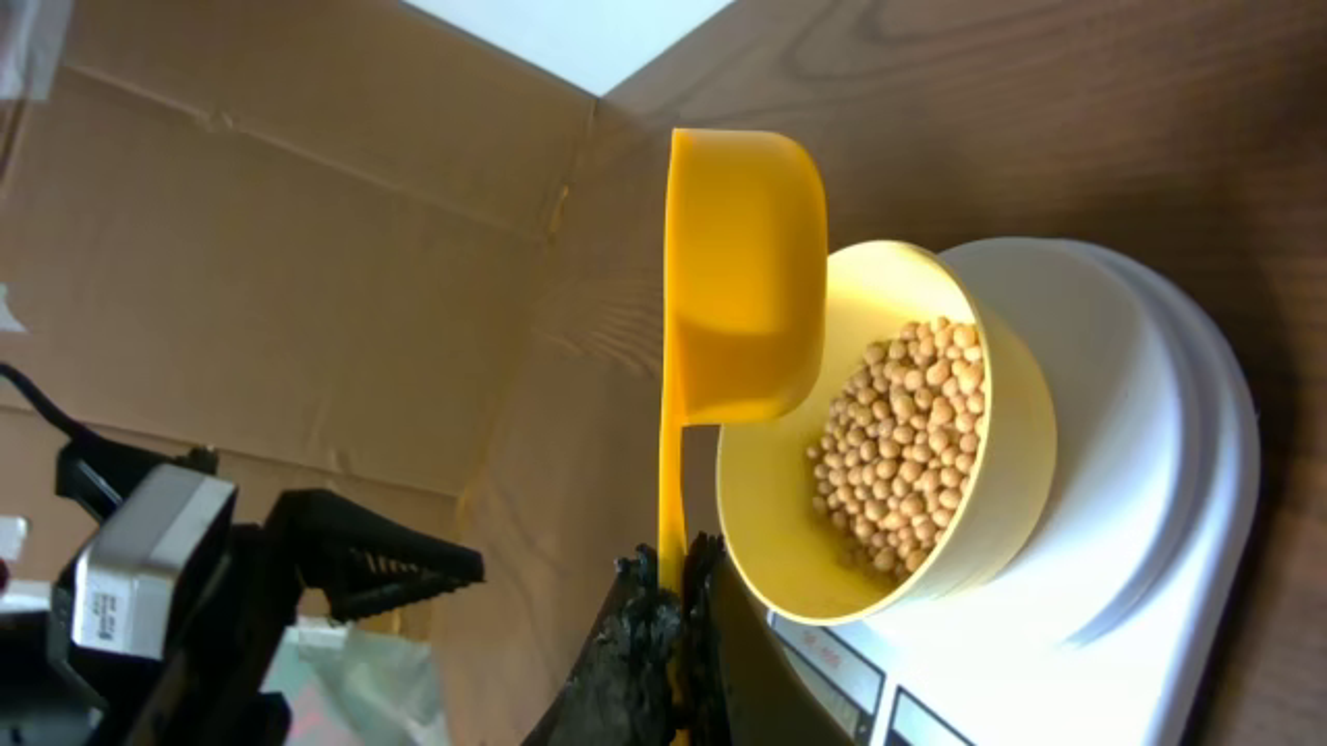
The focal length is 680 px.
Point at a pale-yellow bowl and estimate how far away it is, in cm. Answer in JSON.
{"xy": [896, 289], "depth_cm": 22.4}
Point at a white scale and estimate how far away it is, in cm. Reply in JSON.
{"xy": [1052, 655], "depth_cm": 18.6}
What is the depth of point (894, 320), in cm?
24.1
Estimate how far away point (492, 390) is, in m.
0.955
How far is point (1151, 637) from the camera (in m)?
0.169
